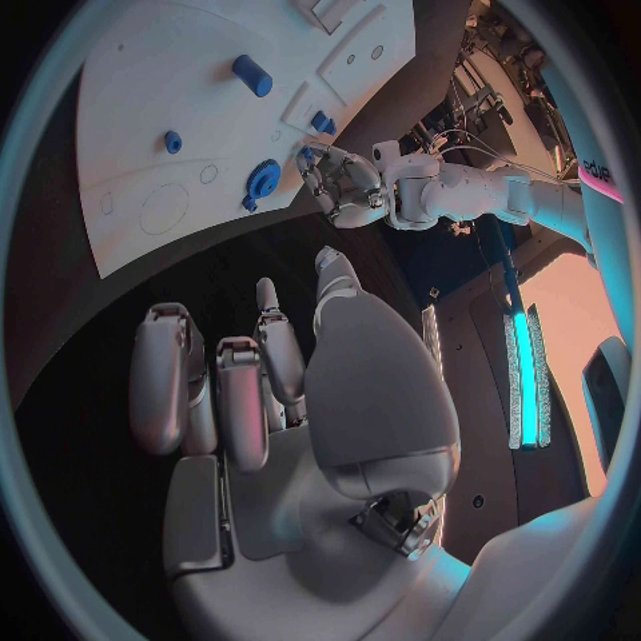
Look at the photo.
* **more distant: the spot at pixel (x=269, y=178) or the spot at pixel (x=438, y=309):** spot at pixel (x=438, y=309)
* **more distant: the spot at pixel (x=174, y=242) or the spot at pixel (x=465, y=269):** spot at pixel (x=465, y=269)
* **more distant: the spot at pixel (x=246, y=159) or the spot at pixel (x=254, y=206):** spot at pixel (x=254, y=206)
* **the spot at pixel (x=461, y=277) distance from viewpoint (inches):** 98.3
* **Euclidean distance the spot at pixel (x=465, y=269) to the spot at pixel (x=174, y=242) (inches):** 140.7
